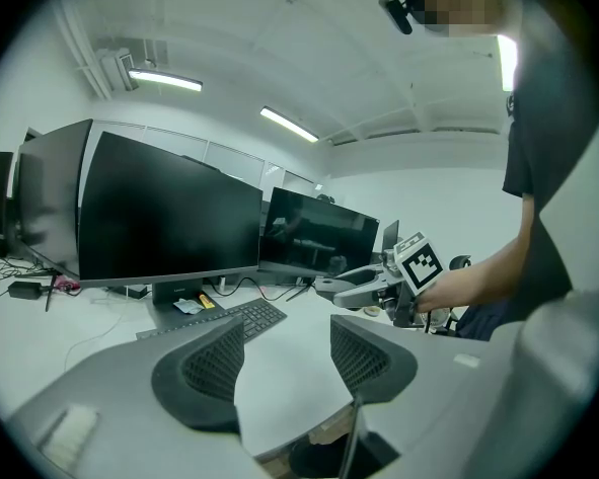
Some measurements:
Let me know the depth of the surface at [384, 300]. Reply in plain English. Along the camera's viewing axis, the surface at [384, 300] is 21.9 centimeters out.
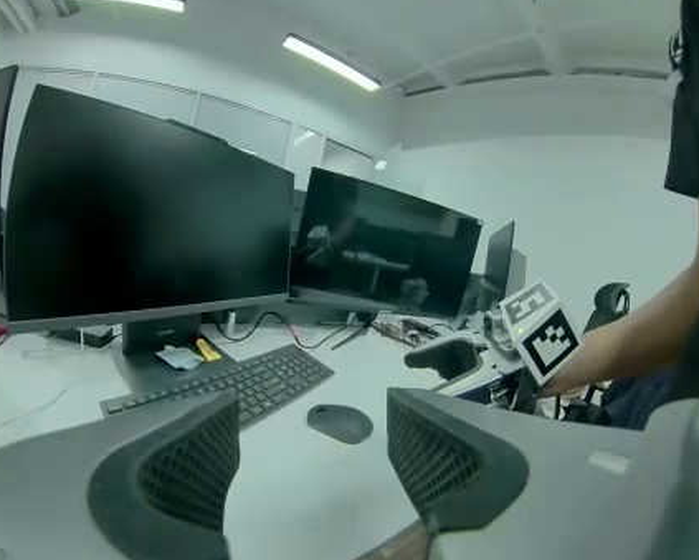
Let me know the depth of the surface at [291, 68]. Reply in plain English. Along the camera's viewing axis, the surface at [291, 68] is 251.5 centimeters out.
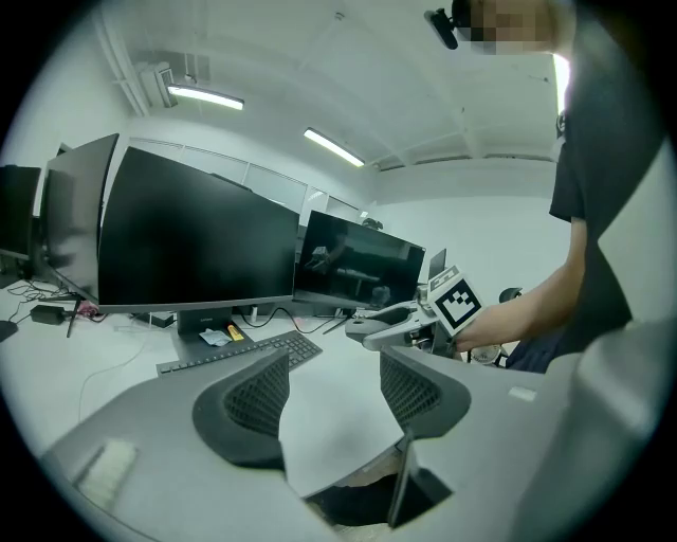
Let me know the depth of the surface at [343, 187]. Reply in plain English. Along the camera's viewing axis, the surface at [343, 187] is 337.1 centimeters out.
